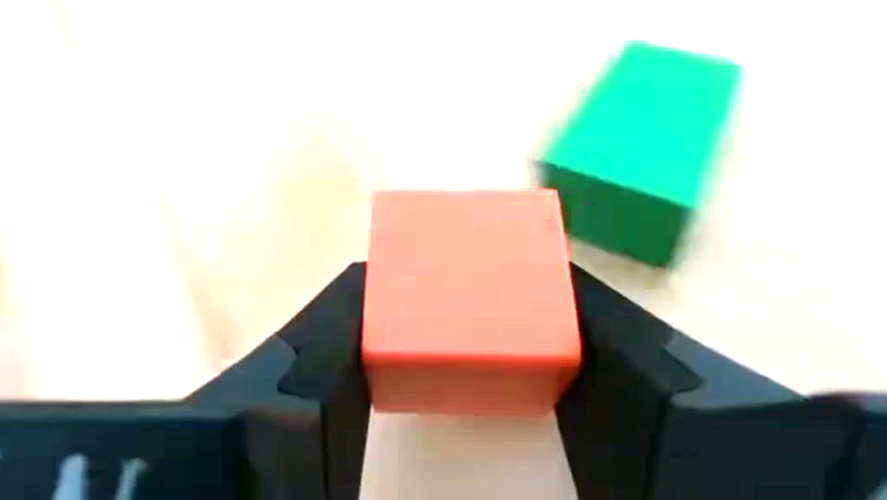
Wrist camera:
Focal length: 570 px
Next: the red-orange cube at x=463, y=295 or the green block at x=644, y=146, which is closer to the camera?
the red-orange cube
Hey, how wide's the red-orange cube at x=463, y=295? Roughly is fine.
3 cm
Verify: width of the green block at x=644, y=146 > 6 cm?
no
